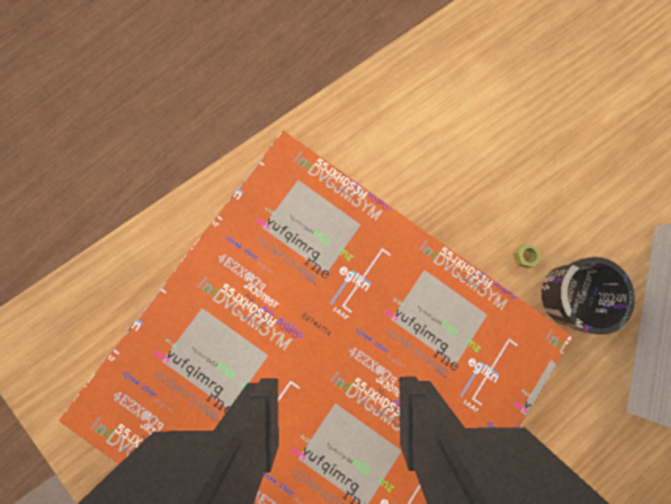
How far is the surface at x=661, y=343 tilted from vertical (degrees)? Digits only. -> 0
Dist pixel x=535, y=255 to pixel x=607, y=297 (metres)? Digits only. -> 0.05
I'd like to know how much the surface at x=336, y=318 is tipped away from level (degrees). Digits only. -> 0
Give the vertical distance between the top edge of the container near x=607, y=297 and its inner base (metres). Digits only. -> 0.02
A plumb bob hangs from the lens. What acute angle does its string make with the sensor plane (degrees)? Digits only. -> 82
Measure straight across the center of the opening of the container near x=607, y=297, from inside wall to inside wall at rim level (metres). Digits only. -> 0.04
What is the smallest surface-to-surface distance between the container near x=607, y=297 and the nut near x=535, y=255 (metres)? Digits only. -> 0.01
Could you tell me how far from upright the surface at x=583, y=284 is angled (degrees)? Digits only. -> 90
